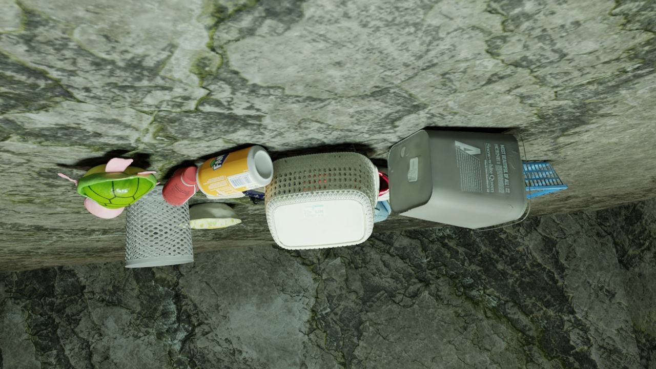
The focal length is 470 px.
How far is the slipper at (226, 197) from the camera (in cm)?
111.7
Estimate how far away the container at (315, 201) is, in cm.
96.6
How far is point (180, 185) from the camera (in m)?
0.977
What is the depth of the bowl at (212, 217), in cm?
146.0
